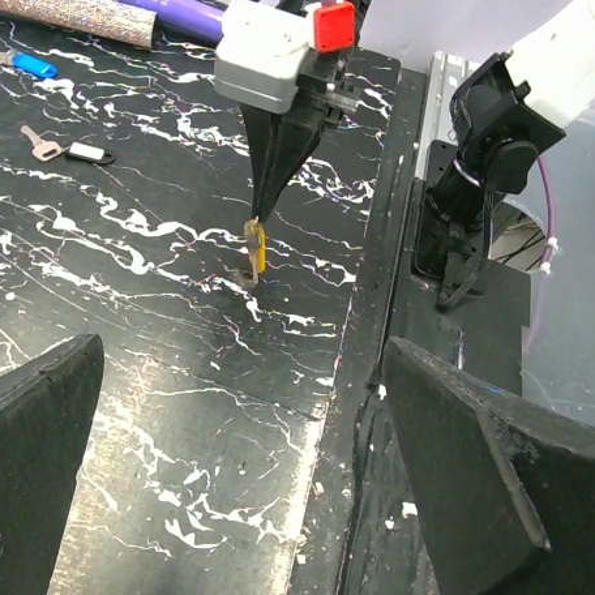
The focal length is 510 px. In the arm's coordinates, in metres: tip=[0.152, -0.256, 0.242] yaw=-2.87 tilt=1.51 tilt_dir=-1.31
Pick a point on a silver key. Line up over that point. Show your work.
Silver key: pixel (45, 150)
Going straight down, the gripper lands at: (190, 517)
Gap right in the picture: about -0.160 m
Gap up in the picture: about 0.311 m
Picture right, in the arm's axes = (cos(yaw), sin(yaw)) = (cos(-2.87), sin(-2.87)) = (-0.963, -0.268)
Picture up, in the arm's axes = (-sin(yaw), cos(yaw)) = (0.268, -0.963)
Move = gap right * picture right + gap up * picture up = -0.160 * (-0.963, -0.268) + 0.311 * (0.268, -0.963) = (0.237, -0.257) m
Target = tip + move = (0.152, -0.256) + (0.237, -0.257) = (0.389, -0.513) m
Distance to move = sqrt(0.237^2 + (-0.257)^2) = 0.350 m
Lined up before moving (within 0.02 m)? 0.350 >= 0.02, so no
